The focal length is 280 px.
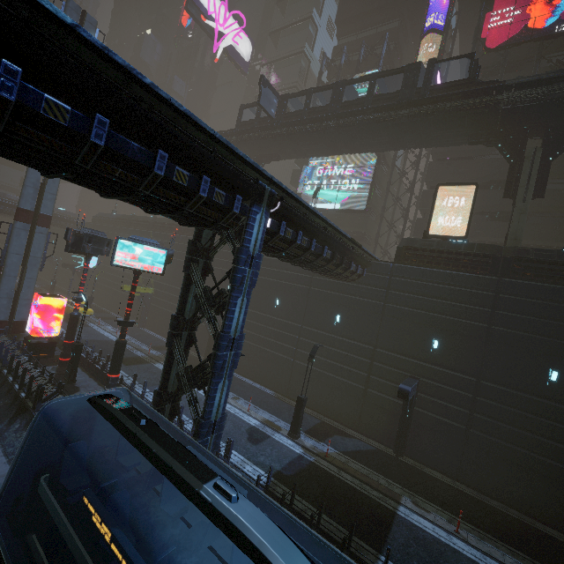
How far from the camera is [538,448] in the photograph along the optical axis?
14.5 metres

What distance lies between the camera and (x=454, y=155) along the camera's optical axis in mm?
29000

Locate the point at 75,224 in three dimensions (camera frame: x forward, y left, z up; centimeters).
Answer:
(4797, 3515, 982)

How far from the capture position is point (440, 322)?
17547 mm

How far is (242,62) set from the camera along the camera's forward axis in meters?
51.8

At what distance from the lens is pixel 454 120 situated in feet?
67.2

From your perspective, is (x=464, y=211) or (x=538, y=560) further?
(x=464, y=211)

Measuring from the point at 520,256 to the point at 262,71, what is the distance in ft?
176

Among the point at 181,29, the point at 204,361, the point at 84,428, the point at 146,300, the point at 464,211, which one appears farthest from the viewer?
the point at 181,29

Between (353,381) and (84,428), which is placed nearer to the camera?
(84,428)

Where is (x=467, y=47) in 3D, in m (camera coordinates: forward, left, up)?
(38.62, -25.41, 32.17)

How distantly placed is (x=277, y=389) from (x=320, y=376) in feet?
14.2

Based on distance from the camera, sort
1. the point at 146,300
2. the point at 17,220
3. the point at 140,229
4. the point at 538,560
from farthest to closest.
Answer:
the point at 140,229, the point at 146,300, the point at 17,220, the point at 538,560

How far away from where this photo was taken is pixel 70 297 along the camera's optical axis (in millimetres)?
42625

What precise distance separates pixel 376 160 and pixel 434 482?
98.2 ft

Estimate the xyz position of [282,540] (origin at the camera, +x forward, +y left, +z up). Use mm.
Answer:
(4141, -6, -3798)

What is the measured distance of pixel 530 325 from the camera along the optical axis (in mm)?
15250

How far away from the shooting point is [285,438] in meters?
16.6

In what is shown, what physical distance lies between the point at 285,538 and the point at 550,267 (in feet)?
62.5

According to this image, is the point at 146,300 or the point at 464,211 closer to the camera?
the point at 464,211

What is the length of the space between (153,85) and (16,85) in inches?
86.1

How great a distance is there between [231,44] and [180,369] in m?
58.8

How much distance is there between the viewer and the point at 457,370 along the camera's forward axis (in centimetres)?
1691
